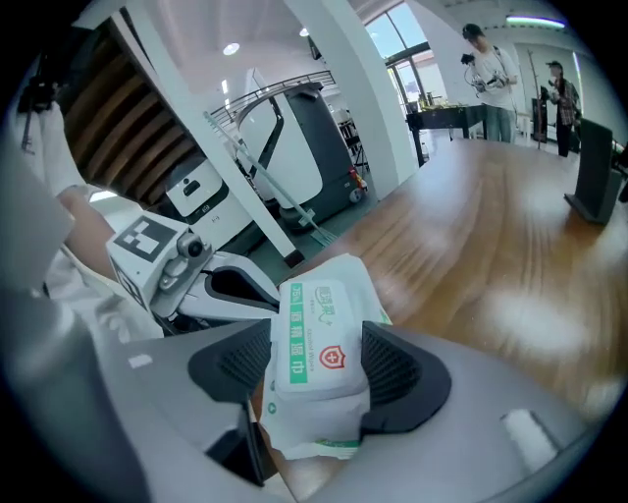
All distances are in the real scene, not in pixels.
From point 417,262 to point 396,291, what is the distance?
0.159 ft

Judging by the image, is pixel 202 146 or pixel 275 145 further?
pixel 275 145

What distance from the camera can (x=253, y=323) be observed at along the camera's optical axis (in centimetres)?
7.6

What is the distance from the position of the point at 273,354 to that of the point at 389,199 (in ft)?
1.072

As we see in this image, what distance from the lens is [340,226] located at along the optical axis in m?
1.119

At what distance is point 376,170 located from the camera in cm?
91.9

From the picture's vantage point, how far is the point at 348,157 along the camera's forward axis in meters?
1.035

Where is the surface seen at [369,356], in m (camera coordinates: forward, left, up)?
(0.074, -0.032, -0.065)

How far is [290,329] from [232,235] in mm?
1347

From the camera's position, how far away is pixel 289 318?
102mm

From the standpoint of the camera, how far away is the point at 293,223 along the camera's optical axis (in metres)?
1.200

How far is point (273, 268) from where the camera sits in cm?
104.6

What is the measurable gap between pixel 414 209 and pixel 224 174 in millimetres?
781

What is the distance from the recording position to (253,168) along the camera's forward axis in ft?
4.666

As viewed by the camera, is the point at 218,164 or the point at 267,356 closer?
the point at 267,356

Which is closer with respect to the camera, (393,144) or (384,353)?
(384,353)

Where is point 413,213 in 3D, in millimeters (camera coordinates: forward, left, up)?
(228, -170, 60)

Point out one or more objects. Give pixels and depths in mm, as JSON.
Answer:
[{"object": "lid", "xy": [312, 334], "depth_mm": 94}]
